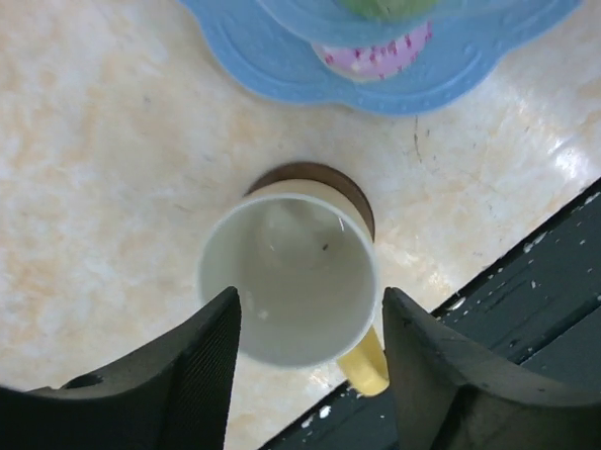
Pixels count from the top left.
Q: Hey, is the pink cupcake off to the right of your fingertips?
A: Yes
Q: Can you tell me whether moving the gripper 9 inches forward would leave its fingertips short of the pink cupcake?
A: No
